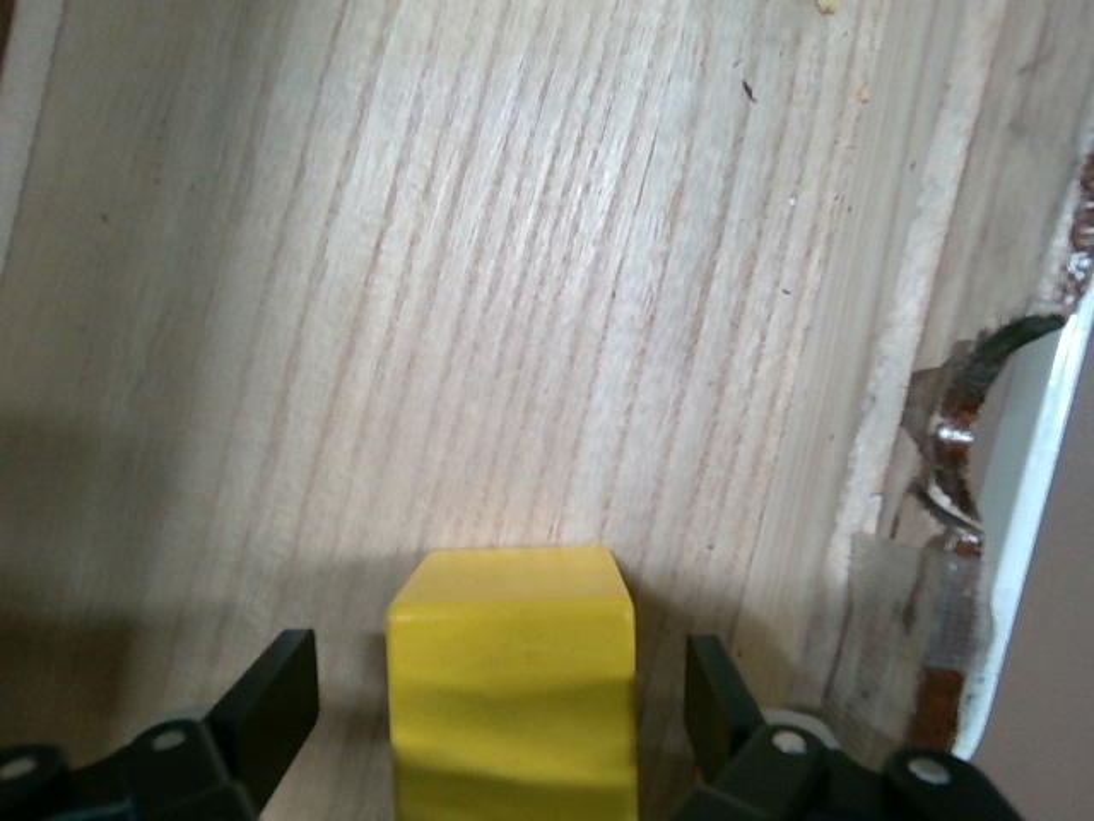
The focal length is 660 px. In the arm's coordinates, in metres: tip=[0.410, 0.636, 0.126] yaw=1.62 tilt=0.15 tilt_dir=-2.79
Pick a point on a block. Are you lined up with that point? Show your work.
Block: at (511, 685)
Where the gripper would land: (507, 654)
Gap right in the image ≈ 0.003 m
Gap up in the image ≈ 0.002 m
Image right, in the arm's axes = (cos(yaw), sin(yaw)) = (cos(1.62), sin(1.62)) = (-0.049, 0.999)
Image up, in the arm's axes = (-sin(yaw), cos(yaw)) = (-0.999, -0.049)
Move = gap right × image right + gap up × image up = 0.003 × (-0.049, 0.999) + 0.002 × (-0.999, -0.049) = (-0.002, 0.003) m
Target = tip + move = (0.410, 0.636) + (-0.002, 0.003) = (0.408, 0.639) m
Distance to move = √((-0.002)² + 0.003²) = 0.004 m
Lined up (within 0.02 m)? 0.004 < 0.02, so yes
